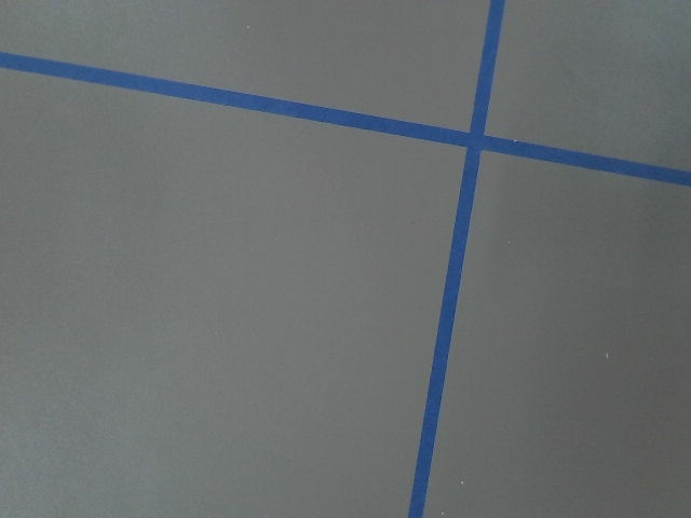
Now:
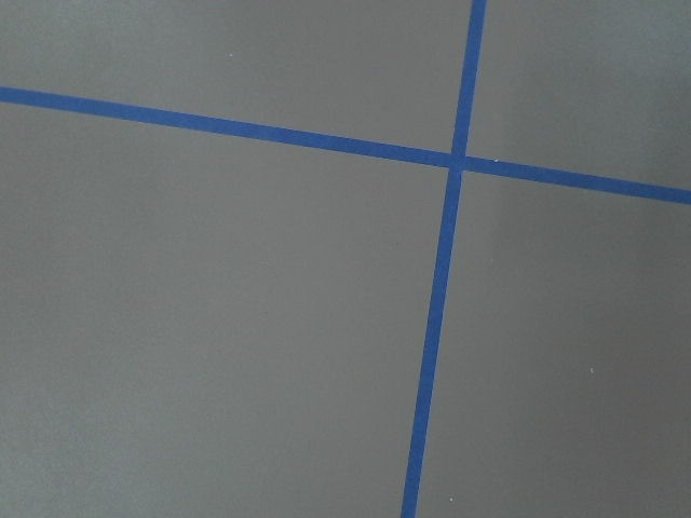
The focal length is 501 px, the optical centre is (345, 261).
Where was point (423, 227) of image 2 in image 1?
[440, 206]
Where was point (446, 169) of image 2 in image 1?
[464, 148]
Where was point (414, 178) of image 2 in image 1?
[431, 157]
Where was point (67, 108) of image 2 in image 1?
[80, 77]
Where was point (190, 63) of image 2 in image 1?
[206, 34]
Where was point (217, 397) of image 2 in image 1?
[227, 375]
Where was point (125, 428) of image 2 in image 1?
[134, 405]
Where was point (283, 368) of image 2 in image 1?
[295, 347]
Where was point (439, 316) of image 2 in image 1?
[454, 298]
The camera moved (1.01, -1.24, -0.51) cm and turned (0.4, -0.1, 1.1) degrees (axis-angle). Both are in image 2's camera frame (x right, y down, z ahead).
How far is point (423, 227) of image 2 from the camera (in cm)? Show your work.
Match in image 1: (440, 206)
Lens distortion: small
Without the rotation = (440, 206) rotated by (-0.4, 0.1, -1.1) degrees = (440, 208)
Shift in y = 208 - 227 = -19 px
Pixels from centre = 208 - 261 = -53 px
Depth = (focal length * move down - pixels from centre * move ahead) / shift = (501 * (-1.24) - (-53) * (-0.51)) / (-19) = (-621.24 - 27.03) / (-19) = -648.27 / (-19) = 34.1 cm
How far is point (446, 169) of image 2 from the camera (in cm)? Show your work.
Match in image 1: (464, 148)
Lens distortion: small
Without the rotation = (464, 148) rotated by (-0.4, 0.1, -1.1) degrees = (463, 149)
Shift in y = 149 - 169 = -20 px
Pixels from centre = 149 - 261 = -112 px
Depth = (focal length * move down - pixels from centre * move ahead) / shift = (501 * (-1.24) - (-112) * (-0.51)) / (-20) = (-621.24 - 57.12) / (-20) = -678.36 / (-20) = 33.9 cm
